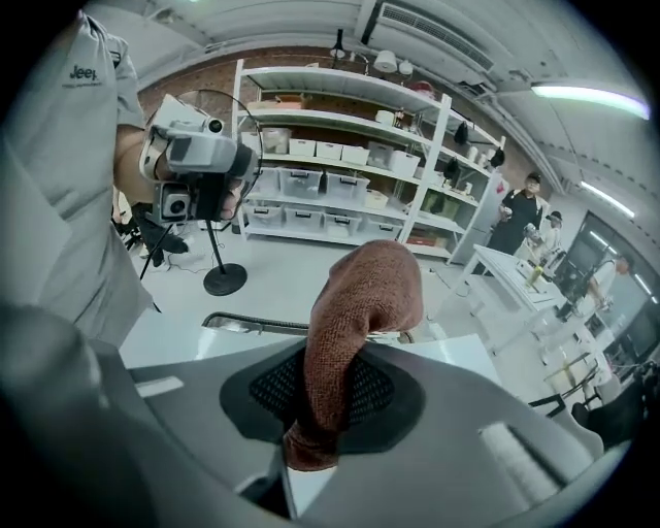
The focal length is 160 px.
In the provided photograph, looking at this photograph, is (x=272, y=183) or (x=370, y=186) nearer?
(x=272, y=183)

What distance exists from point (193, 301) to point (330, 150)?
1.88 m

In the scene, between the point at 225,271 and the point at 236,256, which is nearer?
the point at 225,271

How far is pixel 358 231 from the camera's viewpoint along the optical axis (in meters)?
1.93

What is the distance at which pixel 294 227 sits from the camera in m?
1.83

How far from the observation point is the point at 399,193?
2.06 m

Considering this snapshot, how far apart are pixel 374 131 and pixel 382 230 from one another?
114.6 centimetres

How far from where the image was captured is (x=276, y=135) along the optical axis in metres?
1.19

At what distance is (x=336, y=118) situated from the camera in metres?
1.11

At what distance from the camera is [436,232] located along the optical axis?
2.18m

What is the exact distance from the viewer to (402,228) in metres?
1.85

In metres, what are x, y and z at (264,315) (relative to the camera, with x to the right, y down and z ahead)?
(-0.524, 0.436, 1.146)

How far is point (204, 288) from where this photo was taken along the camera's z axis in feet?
3.92

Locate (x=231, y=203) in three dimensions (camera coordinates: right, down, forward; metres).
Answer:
(-0.114, -0.066, 0.156)

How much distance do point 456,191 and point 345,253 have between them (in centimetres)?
168.0

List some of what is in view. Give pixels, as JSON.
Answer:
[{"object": "rust-brown woven cloth", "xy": [361, 299]}]

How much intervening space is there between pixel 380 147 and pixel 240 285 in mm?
1861

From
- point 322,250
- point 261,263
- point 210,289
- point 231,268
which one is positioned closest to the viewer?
point 210,289
